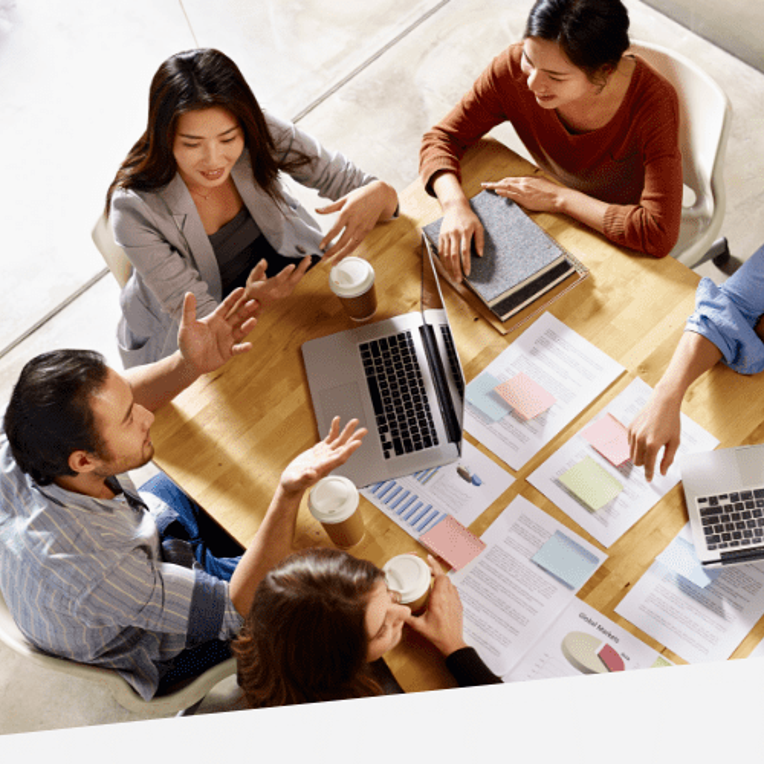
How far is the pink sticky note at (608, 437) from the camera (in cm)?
189.6
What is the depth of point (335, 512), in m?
1.758
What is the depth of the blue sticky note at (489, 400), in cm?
197.3
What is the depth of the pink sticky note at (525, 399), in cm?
195.9
